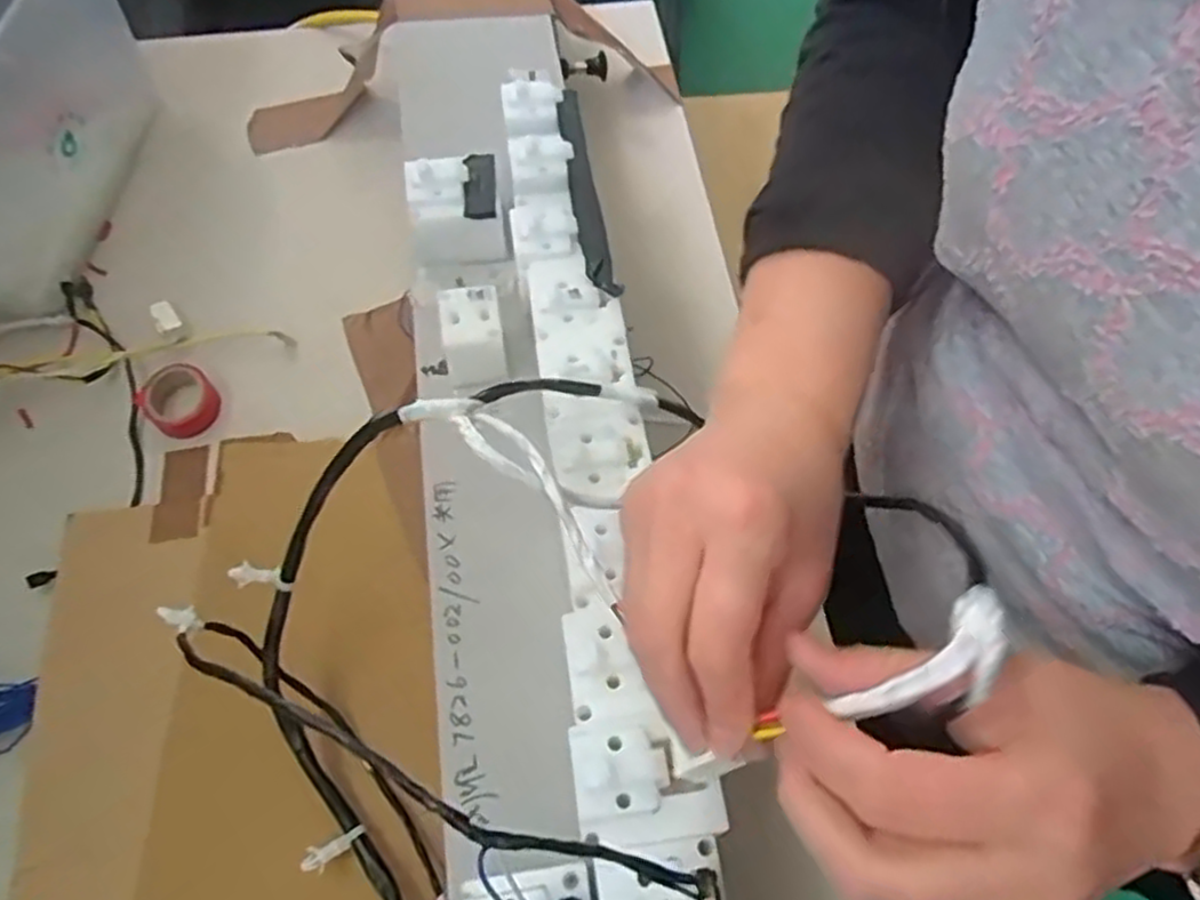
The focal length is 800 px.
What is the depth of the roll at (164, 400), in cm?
50.4
